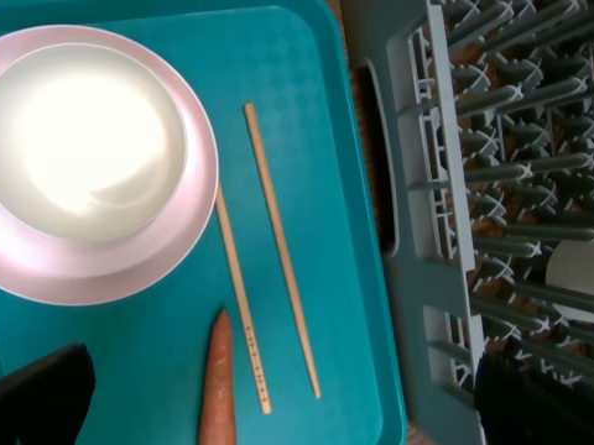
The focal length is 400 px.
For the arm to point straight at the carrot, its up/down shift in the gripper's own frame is 19 cm down.
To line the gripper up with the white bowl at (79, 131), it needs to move 14 cm to the left.
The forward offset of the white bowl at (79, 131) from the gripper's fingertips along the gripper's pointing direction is 21 cm.
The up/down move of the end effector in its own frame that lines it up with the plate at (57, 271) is 8 cm down.
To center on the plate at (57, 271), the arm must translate left.
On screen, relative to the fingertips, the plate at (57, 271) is higher.
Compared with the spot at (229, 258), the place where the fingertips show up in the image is lower.
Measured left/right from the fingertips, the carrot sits 5 cm to the left.
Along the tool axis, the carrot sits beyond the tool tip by 12 cm.
